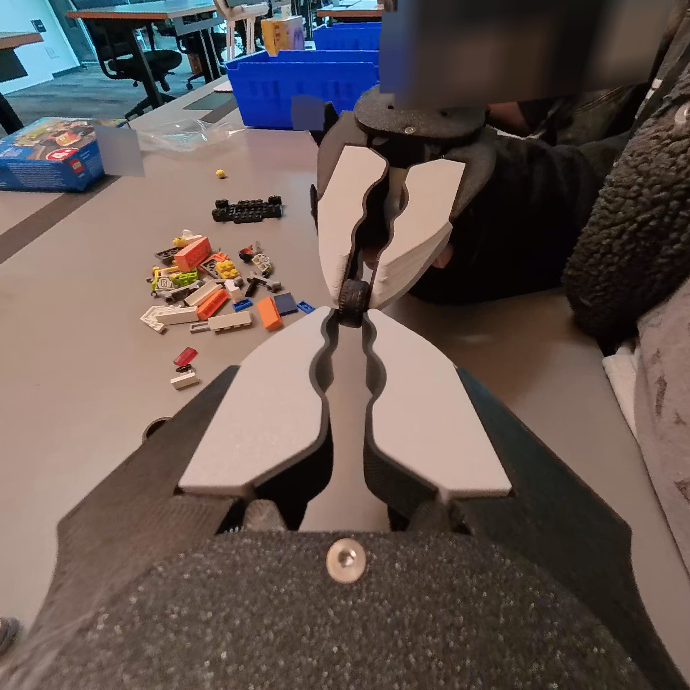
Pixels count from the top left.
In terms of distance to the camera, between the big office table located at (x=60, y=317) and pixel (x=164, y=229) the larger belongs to pixel (x=164, y=229).
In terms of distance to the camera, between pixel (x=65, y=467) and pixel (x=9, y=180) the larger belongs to pixel (x=9, y=180).
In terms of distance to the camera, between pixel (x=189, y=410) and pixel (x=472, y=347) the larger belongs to pixel (x=472, y=347).
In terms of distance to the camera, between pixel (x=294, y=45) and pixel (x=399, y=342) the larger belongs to pixel (x=294, y=45).
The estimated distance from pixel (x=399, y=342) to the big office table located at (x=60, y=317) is 322 millimeters.
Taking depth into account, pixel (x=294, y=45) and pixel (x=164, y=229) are 826 millimeters apart.
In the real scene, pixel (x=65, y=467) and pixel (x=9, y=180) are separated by 484 millimeters, point to point.
